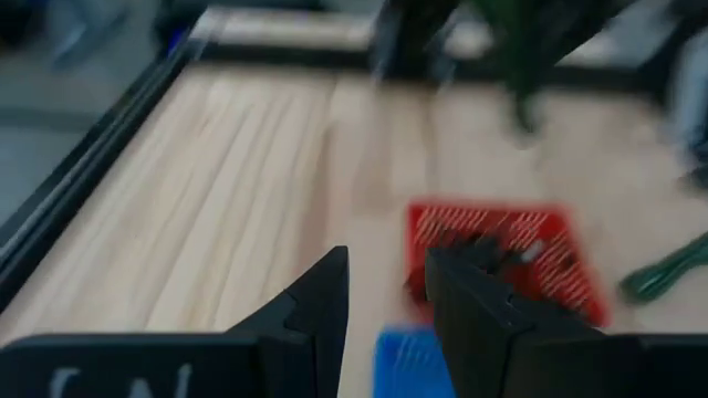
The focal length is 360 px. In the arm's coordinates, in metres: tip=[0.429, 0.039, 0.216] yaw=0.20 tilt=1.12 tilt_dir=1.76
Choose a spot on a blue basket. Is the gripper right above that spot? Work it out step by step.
Blue basket: at (412, 376)
Going straight down, the gripper lands: below the image
Error right in the image ≈ 0.036 m
Error up in the image ≈ 0.037 m
Image right, in the arm's axes = (cos(yaw), sin(yaw)) = (cos(0.20), sin(0.20)) = (0.980, 0.199)
Image up, in the arm's axes = (-sin(yaw), cos(yaw)) = (-0.199, 0.980)
Move = error right × image right + error up × image up = 0.036 × (0.980, 0.199) + 0.037 × (-0.199, 0.980) = (0.028, 0.043) m
New position = tip + move = (0.429, 0.039) + (0.028, 0.043) = (0.457, 0.082) m
Length of the move = √(0.028² + 0.043²) = 0.051 m
Lined up (within 0.02 m)? 0.051 ≥ 0.02, so no
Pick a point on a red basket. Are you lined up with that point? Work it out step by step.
Red basket: at (556, 280)
Going straight down, the gripper lands: below the image
Error right in the image ≈ 0.157 m
Error up in the image ≈ 0.097 m
Image right, in the arm's axes = (cos(yaw), sin(yaw)) = (cos(0.20), sin(0.20)) = (0.980, 0.199)
Image up, in the arm's axes = (-sin(yaw), cos(yaw)) = (-0.199, 0.980)
Move = error right × image right + error up × image up = 0.157 × (0.980, 0.199) + 0.097 × (-0.199, 0.980) = (0.135, 0.126) m
New position = tip + move = (0.429, 0.039) + (0.135, 0.126) = (0.564, 0.165) m
Length of the move = √(0.135² + 0.126²) = 0.185 m
Lined up (within 0.02 m)? 0.185 ≥ 0.02, so no
